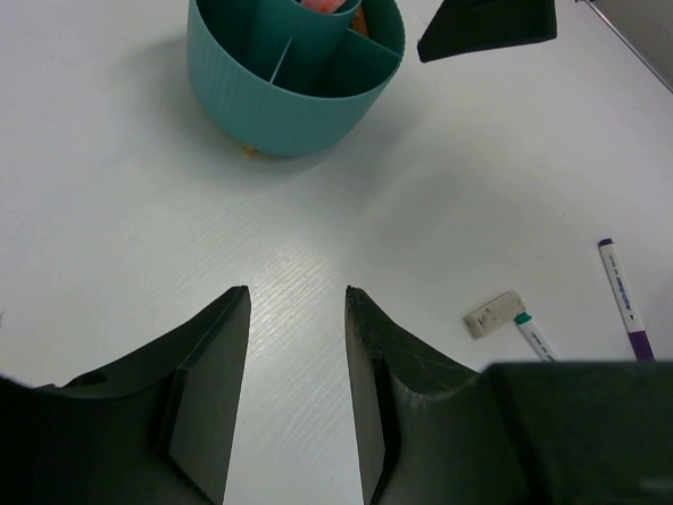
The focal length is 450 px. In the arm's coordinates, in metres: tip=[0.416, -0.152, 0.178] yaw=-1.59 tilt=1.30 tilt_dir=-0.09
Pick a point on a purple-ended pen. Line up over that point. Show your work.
Purple-ended pen: at (621, 288)
Spot straight below the gripper: (236, 368)
Gap right in the image ≈ 0.365 m
Gap up in the image ≈ 0.088 m
Image right, in the arm's axes = (cos(yaw), sin(yaw)) = (cos(-1.59), sin(-1.59)) = (-0.019, -1.000)
Image up, in the arm's axes = (-sin(yaw), cos(yaw)) = (1.000, -0.019)
Move = gap right × image right + gap up × image up = 0.365 × (-0.019, -1.000) + 0.088 × (1.000, -0.019) = (0.081, -0.367) m
New position = tip + move = (0.416, -0.152) + (0.081, -0.367) = (0.497, -0.519) m
Distance to move = √(0.081² + (-0.367)²) = 0.376 m
Lined up before the move (within 0.02 m)? 0.376 ≥ 0.02, so no
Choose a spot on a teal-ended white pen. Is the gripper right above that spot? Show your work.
Teal-ended white pen: at (525, 322)
Spot straight below the gripper: (236, 368)
Gap right in the image ≈ 0.241 m
Gap up in the image ≈ 0.046 m
Image right, in the arm's axes = (cos(yaw), sin(yaw)) = (cos(-1.59), sin(-1.59)) = (-0.019, -1.000)
Image up, in the arm's axes = (-sin(yaw), cos(yaw)) = (1.000, -0.019)
Move = gap right × image right + gap up × image up = 0.241 × (-0.019, -1.000) + 0.046 × (1.000, -0.019) = (0.041, -0.242) m
New position = tip + move = (0.416, -0.152) + (0.041, -0.242) = (0.457, -0.394) m
Distance to move = √(0.041² + (-0.242)²) = 0.245 m
Lined up (within 0.02 m)? 0.245 ≥ 0.02, so no
